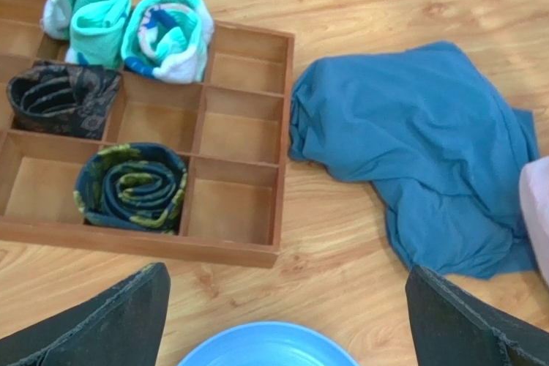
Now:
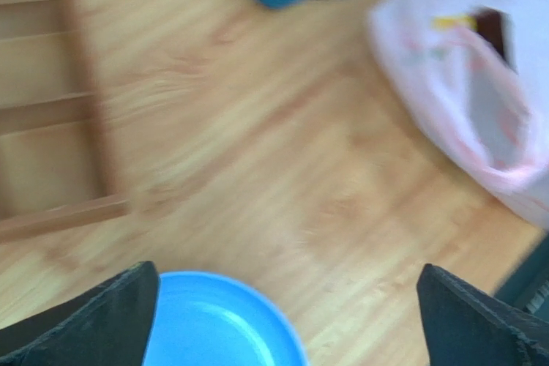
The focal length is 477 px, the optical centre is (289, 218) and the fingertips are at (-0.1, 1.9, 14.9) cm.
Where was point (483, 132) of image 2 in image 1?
out of view
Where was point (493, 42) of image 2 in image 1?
out of view
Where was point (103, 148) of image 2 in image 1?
[275, 210]
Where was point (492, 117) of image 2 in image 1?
out of view
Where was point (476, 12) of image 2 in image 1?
out of view
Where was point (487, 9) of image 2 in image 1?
out of view
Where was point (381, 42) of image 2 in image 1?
[532, 191]
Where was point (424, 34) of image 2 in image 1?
out of view
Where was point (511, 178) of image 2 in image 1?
out of view
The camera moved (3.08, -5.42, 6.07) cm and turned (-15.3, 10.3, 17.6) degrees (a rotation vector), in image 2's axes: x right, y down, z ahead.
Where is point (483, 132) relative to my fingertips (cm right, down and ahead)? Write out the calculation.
Match in image 1: out of view, so can't triangulate
Depth by eye ~ 30.7 cm
Right of the camera = (x - centre x) * depth / focal length = (483 - 289) * 30.7 / 477 = 12.5 cm
Down from the camera = (y - centre y) * depth / focal length = (132 - 218) * 30.7 / 477 = -5.5 cm
From the fingertips = (right, down, depth) - fingertips = (12.5, -5.5, 30.7) - (-0.1, 1.9, 14.9) = (12.6, -7.4, 15.8) cm
Between the fingers? no
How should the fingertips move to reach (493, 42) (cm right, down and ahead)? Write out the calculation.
Match in image 1: out of view, so can't triangulate
Depth by eye ~ 30.2 cm
Right of the camera = (x - centre x) * depth / focal length = (493 - 289) * 30.2 / 477 = 12.9 cm
Down from the camera = (y - centre y) * depth / focal length = (42 - 218) * 30.2 / 477 = -11.1 cm
From the fingertips = (right, down, depth) - fingertips = (12.9, -11.1, 30.2) - (-0.1, 1.9, 14.9) = (13.0, -13.0, 15.3) cm
Between the fingers? no
